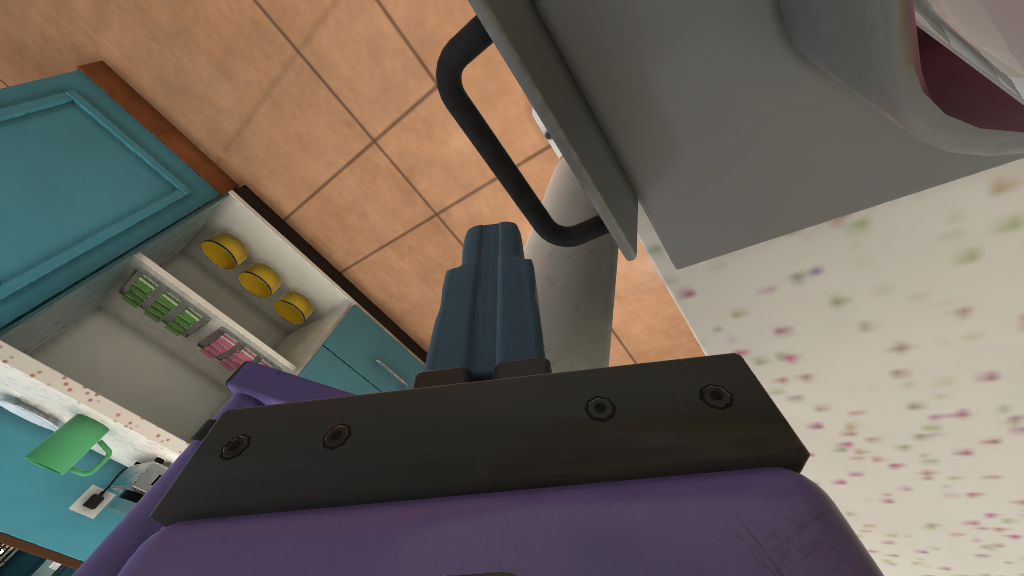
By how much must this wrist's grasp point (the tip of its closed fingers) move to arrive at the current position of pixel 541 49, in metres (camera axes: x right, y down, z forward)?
(0.017, -0.079, -0.005)

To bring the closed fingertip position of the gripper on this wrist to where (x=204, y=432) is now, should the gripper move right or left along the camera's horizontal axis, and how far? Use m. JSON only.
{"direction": "left", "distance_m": 0.224}

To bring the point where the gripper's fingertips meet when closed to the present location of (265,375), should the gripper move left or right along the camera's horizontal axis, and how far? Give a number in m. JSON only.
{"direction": "left", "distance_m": 0.200}

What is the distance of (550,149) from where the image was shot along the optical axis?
1.101 meters

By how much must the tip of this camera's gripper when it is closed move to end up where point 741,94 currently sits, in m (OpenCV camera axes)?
(0.100, -0.067, 0.005)

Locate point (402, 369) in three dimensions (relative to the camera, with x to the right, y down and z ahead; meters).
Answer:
(-0.491, 0.366, 1.720)

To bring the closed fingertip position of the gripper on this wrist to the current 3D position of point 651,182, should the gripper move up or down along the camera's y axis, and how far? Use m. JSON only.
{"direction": "up", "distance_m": 0.039}

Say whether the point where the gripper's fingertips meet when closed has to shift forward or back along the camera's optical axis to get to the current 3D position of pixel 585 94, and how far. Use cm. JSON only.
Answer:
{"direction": "forward", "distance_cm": 2.0}

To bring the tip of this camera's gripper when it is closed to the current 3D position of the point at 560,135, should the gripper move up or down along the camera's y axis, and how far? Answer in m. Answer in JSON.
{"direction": "up", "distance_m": 0.042}

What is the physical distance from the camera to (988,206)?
0.193m

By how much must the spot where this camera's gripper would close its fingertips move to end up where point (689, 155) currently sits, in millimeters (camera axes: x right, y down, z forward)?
(89, -49, 26)

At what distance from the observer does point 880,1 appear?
72 millimetres

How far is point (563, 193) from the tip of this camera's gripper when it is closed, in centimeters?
36.4

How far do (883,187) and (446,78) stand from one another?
0.192 meters

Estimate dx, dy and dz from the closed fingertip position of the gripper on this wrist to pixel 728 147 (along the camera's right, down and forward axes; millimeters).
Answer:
(103, -50, 19)

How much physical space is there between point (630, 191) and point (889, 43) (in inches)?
4.66

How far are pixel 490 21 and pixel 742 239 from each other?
160 millimetres

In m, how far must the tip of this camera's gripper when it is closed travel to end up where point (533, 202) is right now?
0.036

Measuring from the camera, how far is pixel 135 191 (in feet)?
4.095

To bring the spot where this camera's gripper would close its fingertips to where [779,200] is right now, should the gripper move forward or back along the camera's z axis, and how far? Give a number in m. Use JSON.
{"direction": "forward", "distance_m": 0.029}
